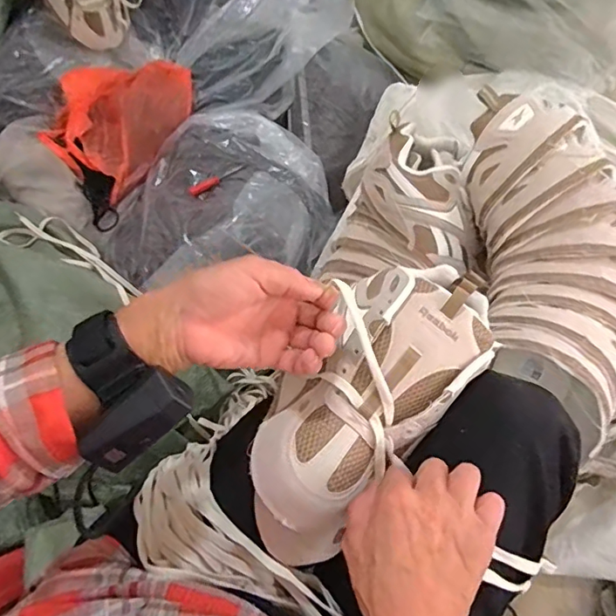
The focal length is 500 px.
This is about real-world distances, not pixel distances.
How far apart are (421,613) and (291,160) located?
2.239 ft

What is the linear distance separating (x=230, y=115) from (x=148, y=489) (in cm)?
59.9

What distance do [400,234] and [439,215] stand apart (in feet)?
0.151

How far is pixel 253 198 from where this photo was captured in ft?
2.467

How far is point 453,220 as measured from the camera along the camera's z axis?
0.557m

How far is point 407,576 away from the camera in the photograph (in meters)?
0.281

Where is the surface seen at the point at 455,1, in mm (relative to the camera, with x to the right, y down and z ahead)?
(263, -546, 891)

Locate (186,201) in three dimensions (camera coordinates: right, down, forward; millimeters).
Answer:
(-185, -162, 763)

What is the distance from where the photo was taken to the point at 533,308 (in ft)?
1.621

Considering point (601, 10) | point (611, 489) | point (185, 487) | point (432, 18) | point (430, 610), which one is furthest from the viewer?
point (432, 18)

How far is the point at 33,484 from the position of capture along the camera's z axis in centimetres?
32.6

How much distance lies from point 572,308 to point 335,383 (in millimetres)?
269

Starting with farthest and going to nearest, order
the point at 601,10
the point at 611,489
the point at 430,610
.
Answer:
the point at 601,10
the point at 611,489
the point at 430,610

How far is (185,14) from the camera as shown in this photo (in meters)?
0.902

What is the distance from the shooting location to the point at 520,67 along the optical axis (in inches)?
34.12

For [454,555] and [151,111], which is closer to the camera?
[454,555]

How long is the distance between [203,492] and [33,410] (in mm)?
155

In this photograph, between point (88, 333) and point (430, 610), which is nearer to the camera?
point (430, 610)

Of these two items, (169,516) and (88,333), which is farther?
(169,516)

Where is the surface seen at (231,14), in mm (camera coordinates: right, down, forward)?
(-138, -532, 907)

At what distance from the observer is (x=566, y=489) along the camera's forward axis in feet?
1.197

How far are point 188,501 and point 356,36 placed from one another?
91.4 centimetres

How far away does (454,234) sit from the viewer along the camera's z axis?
57.4 centimetres
